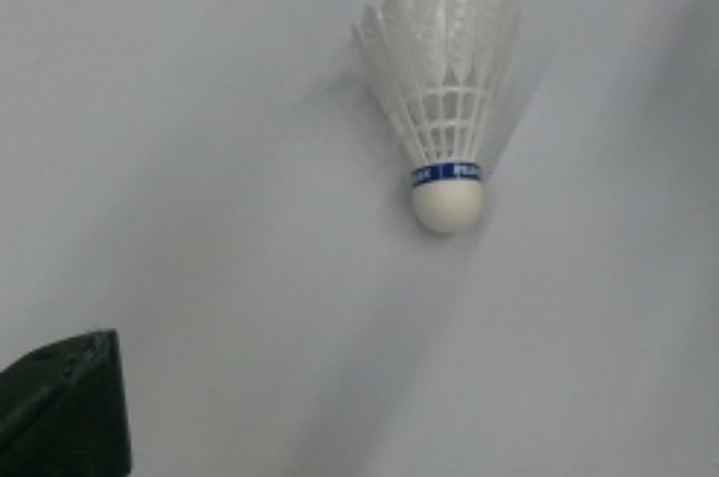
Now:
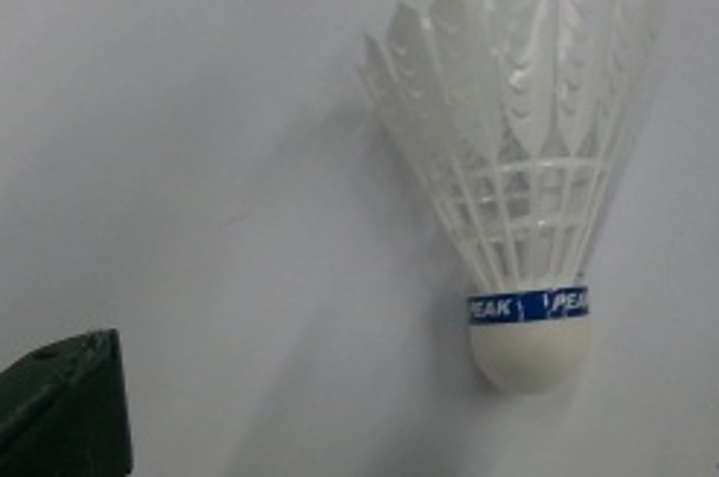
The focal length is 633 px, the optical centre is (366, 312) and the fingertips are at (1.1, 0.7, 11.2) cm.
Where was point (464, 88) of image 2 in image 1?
[400, 49]
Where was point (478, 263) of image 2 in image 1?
[414, 151]
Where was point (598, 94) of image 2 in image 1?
[473, 51]
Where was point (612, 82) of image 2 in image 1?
[482, 45]
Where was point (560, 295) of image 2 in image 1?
[458, 165]
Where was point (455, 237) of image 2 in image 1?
[402, 138]
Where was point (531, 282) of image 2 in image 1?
[442, 159]
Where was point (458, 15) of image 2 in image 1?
[395, 10]
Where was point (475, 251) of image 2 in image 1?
[412, 144]
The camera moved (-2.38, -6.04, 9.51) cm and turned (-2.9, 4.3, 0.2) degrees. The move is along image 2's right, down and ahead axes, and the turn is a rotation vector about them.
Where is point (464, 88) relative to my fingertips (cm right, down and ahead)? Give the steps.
In image 1: (400, 49)
Lens distortion: small
Corrected for the turn = (400, 49) rotated by (2.9, -4.3, -0.2) degrees = (352, 11)
Parallax in x = 352 - 464 = -112 px
Pixels from centre = 352 - 366 = -14 px
Depth = (focal length * move right - pixels from centre * move ahead) / parallax = (633 * (-2.38) - (-14) * 9.51) / (-112) = (-1506.54 - (-133.14)) / (-112) = -1373.4 / (-112) = 12.3 cm
Right of the camera = (x - centre x) * depth / focal length = (464 - 366) * 12.3 / 633 = 1.9 cm
Down from the camera = (y - centre y) * depth / focal length = (88 - 312) * 12.3 / 633 = -4.4 cm
From the fingertips = (right, down, depth) - fingertips = (1.9, -4.4, 12.3) - (1.1, 0.7, 11.2) = (0.8, -5.1, 1.1) cm
Between the fingers? no
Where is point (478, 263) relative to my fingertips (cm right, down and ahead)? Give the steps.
In image 1: (414, 151)
Lens distortion: small
Corrected for the turn = (414, 151) rotated by (2.9, -4.3, -0.2) degrees = (366, 117)
Parallax in y = 117 - 263 = -146 px
Pixels from centre = 117 - 312 = -195 px
Depth = (focal length * move down - pixels from centre * move ahead) / parallax = (633 * (-6.04) - (-195) * 9.51) / (-146) = (-3823.32 - (-1854.45)) / (-146) = -1968.87 / (-146) = 13.5 cm
Right of the camera = (x - centre x) * depth / focal length = (478 - 366) * 13.5 / 633 = 2.4 cm
Down from the camera = (y - centre y) * depth / focal length = (263 - 312) * 13.5 / 633 = -1.0 cm
From the fingertips = (right, down, depth) - fingertips = (2.4, -1.0, 13.5) - (1.1, 0.7, 11.2) = (1.3, -1.7, 2.3) cm
Between the fingers? no
